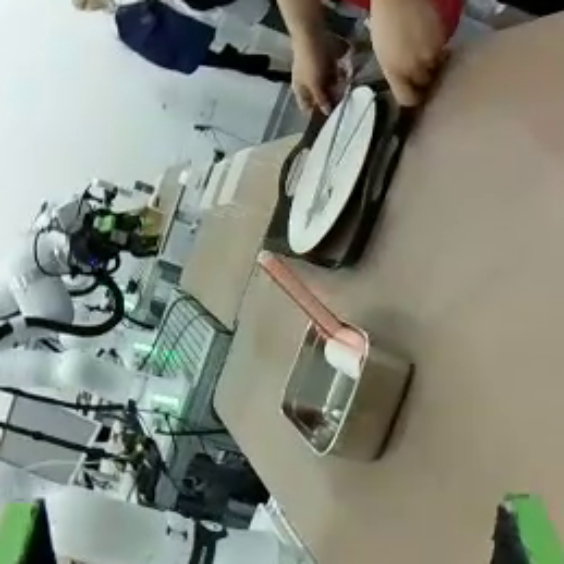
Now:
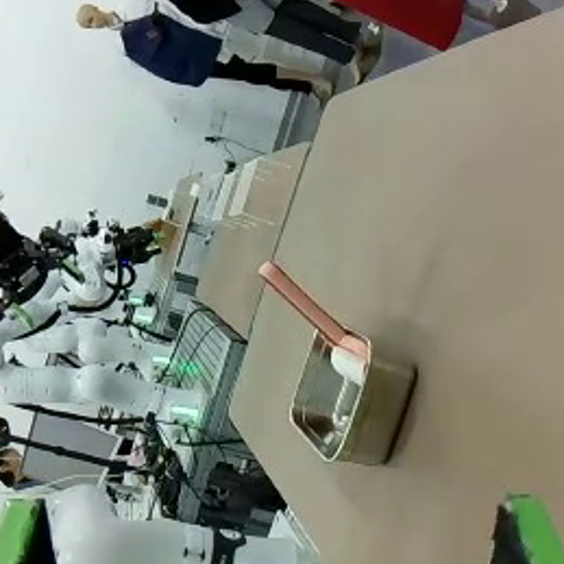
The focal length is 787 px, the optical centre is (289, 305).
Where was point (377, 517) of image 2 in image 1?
[367, 513]
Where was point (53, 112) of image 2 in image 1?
[43, 94]
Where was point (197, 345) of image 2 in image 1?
[179, 333]
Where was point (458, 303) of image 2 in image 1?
[457, 300]
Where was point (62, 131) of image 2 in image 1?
[51, 114]
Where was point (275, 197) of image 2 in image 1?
[265, 187]
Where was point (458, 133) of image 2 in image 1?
[461, 129]
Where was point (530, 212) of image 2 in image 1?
[534, 210]
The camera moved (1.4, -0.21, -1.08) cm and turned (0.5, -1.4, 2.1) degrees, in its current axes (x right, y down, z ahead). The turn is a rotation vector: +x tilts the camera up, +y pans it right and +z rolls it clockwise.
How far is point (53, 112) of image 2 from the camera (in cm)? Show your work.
In image 1: (43, 94)
Lens distortion: too large to triangulate
Depth ≈ 461.8 cm
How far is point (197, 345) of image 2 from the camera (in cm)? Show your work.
In image 1: (179, 333)
Lens distortion: small
Without the rotation = (179, 333) rotated by (-0.5, 1.4, -2.1) degrees = (200, 343)
Parallax in x = 200 - 197 = 3 px, too small to triangulate
Depth ≈ 282.0 cm
